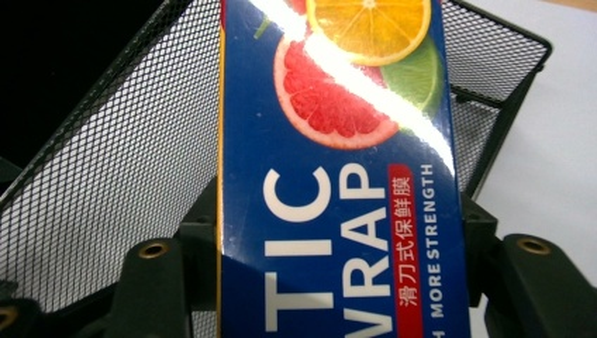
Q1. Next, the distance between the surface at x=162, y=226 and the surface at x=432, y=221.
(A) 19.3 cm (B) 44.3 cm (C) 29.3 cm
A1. C

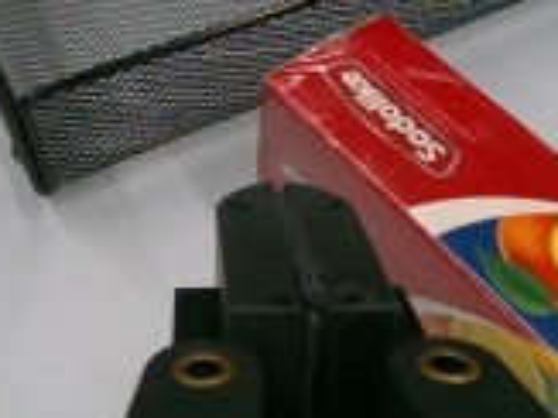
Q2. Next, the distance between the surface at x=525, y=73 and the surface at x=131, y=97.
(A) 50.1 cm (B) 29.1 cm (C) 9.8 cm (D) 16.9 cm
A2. D

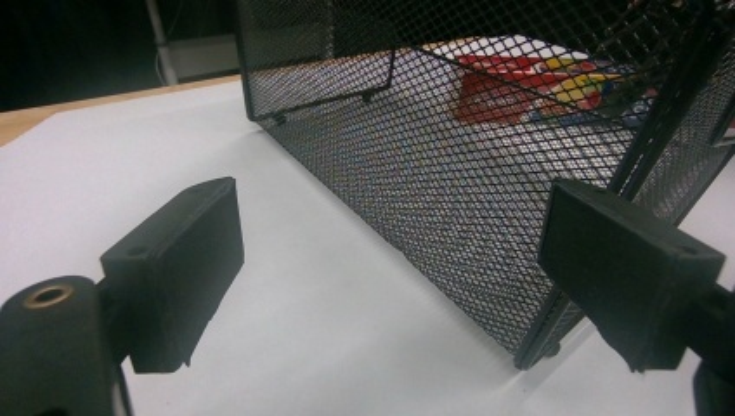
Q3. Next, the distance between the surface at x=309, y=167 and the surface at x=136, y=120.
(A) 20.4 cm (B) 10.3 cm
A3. A

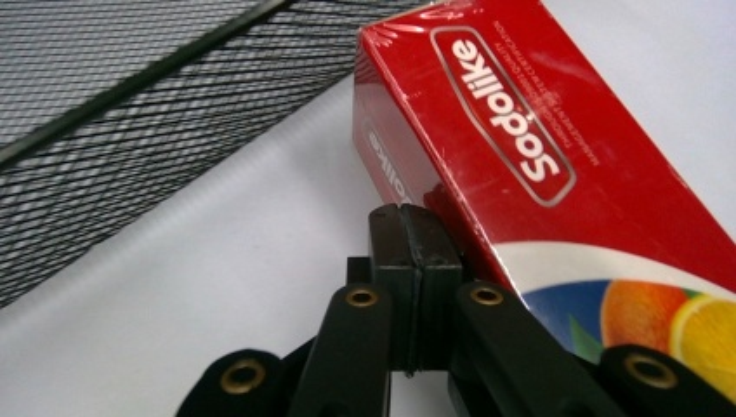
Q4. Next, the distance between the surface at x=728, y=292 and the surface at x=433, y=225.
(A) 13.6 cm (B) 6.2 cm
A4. B

